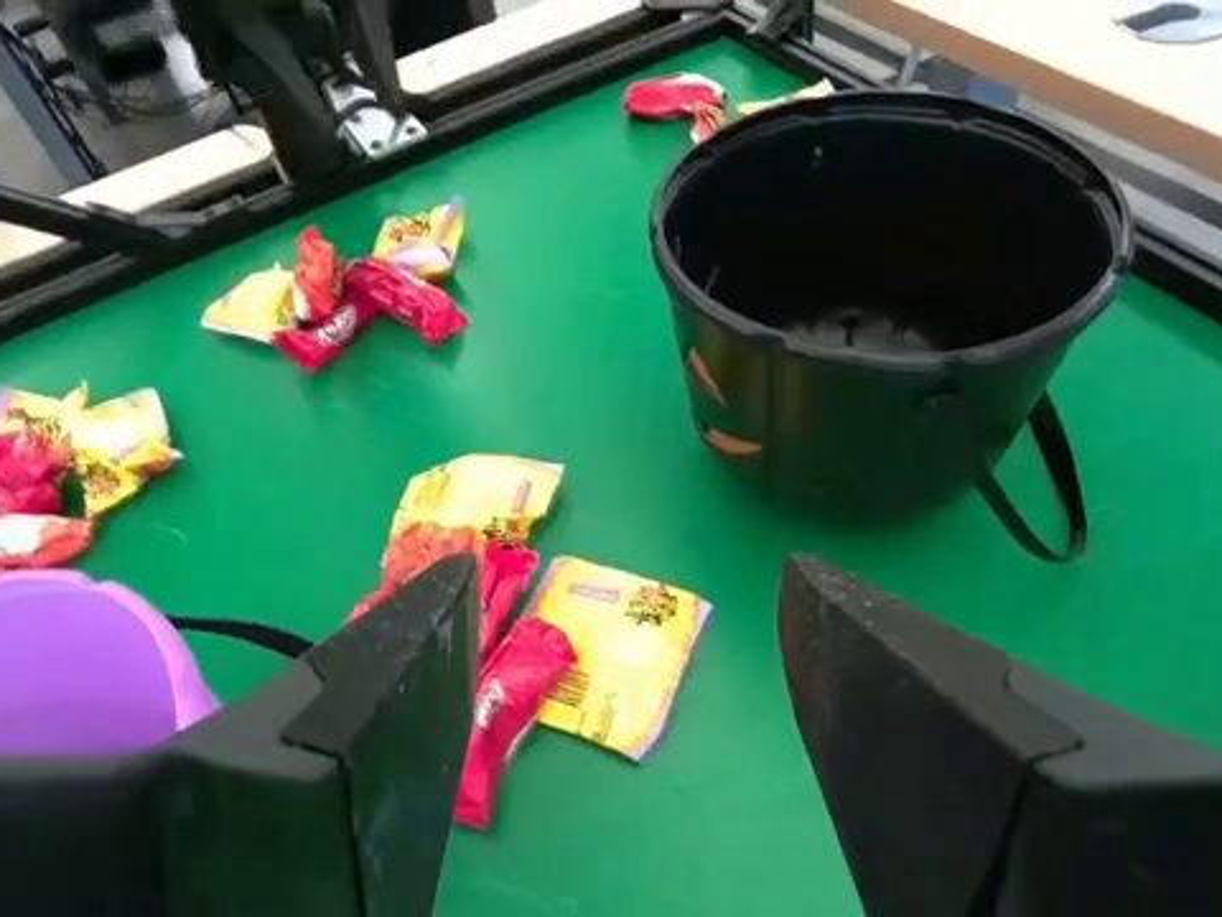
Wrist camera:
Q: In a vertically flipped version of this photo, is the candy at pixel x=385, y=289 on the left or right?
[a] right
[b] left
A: b
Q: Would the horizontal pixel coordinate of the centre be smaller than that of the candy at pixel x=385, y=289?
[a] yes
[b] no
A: b
